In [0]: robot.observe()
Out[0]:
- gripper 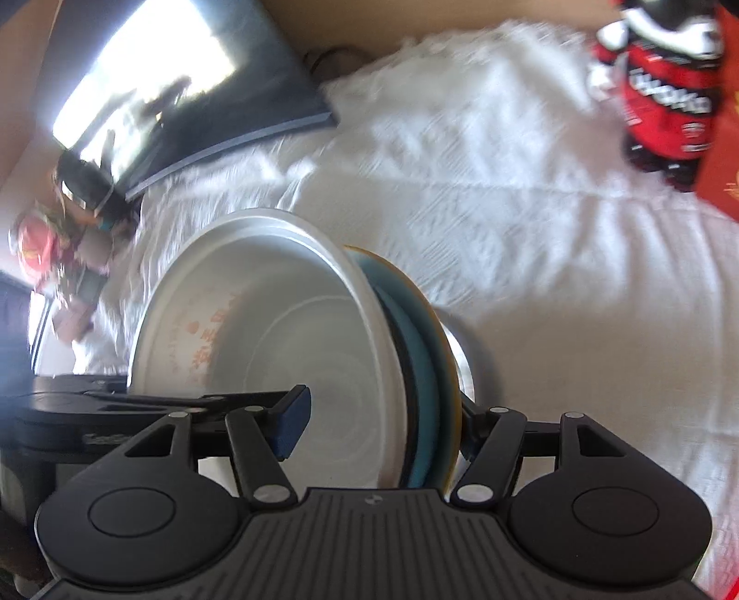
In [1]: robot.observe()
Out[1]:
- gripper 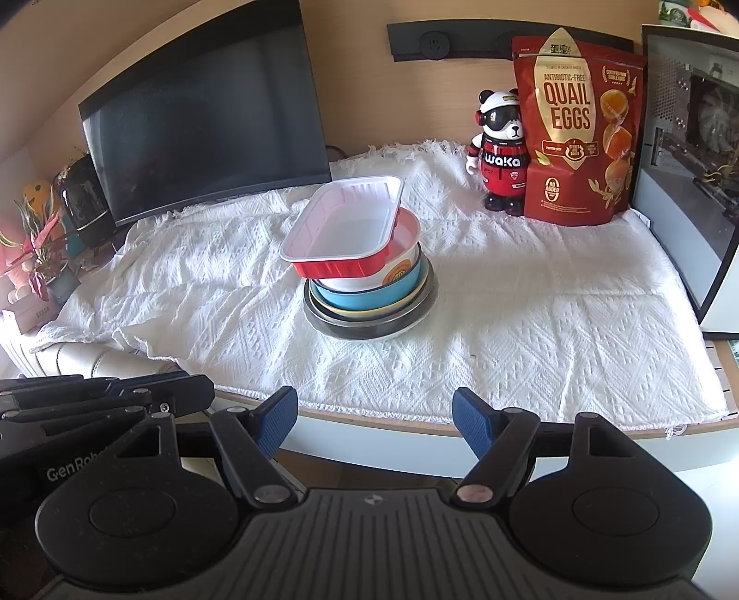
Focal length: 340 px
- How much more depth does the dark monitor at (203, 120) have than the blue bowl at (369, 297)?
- 0.206 m.
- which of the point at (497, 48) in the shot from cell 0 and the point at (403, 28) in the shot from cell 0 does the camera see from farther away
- The point at (403, 28) in the shot from cell 0.
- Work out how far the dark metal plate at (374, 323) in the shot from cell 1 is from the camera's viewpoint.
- 0.402 m.
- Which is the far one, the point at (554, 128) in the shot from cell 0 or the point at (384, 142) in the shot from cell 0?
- The point at (384, 142) in the shot from cell 0.
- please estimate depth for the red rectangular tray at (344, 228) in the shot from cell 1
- 0.414 m.
